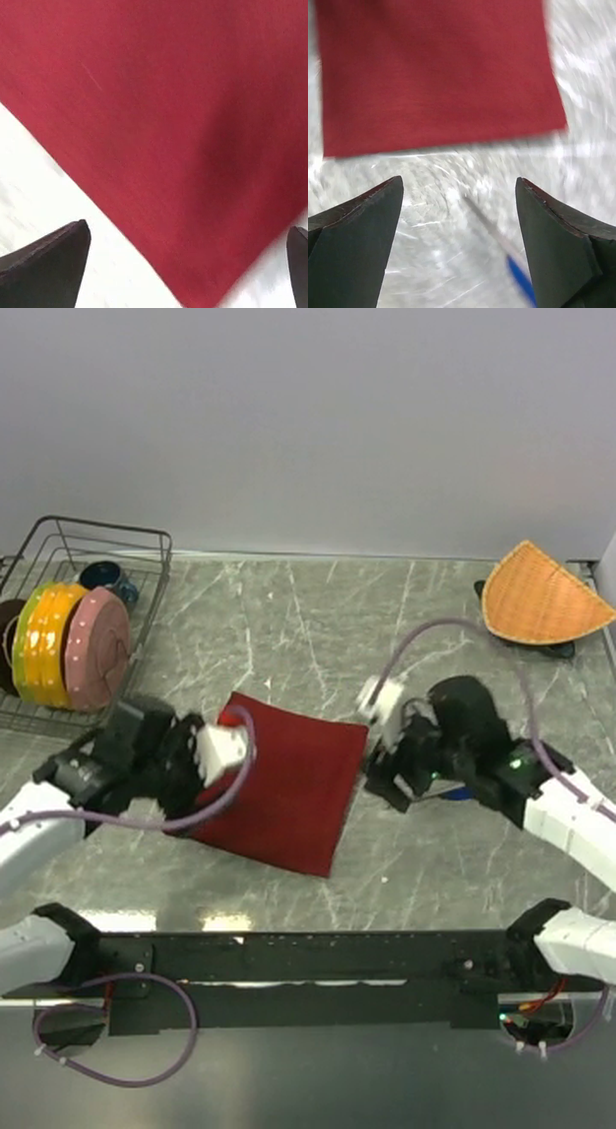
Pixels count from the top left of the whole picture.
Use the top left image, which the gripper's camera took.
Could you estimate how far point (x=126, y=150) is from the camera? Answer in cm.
Its depth is about 25.1 cm.
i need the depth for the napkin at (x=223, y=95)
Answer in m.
That's 0.231 m.
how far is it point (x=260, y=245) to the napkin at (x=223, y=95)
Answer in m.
About 0.095 m.
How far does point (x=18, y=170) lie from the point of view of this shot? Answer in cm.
About 27.7 cm from the camera.
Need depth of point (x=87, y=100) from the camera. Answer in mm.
Around 257 mm.
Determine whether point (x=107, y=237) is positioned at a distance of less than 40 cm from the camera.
Yes.
